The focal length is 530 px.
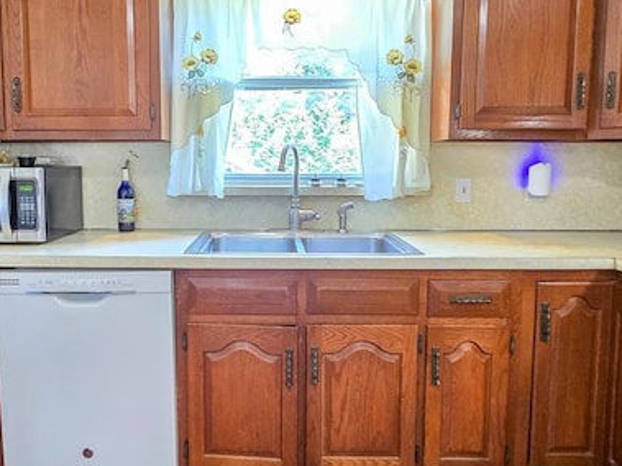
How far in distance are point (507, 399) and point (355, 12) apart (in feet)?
5.54

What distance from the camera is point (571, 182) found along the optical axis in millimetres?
2589

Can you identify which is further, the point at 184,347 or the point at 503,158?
the point at 503,158

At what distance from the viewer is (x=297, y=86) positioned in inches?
98.3

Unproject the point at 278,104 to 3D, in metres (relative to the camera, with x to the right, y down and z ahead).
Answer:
(-0.16, -0.62, 2.51)

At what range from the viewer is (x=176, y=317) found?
6.22ft

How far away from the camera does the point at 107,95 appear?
2.10m

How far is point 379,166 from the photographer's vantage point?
2.42 m

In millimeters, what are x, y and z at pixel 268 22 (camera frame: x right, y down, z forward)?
(-197, -952, 2341)

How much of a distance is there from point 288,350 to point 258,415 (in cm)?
27

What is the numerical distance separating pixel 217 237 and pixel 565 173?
1636 mm

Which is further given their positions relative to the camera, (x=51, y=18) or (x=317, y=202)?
(x=317, y=202)

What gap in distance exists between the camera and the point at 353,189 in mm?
2513

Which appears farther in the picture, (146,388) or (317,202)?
(317,202)

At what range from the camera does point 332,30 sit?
2.36 meters

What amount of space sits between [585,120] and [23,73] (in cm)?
230

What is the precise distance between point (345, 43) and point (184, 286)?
129 cm

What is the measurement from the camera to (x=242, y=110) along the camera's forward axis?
8.19ft

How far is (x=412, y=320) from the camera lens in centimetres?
195

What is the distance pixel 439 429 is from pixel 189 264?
3.55ft

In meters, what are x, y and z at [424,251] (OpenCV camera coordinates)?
(0.41, 0.07, 2.02)
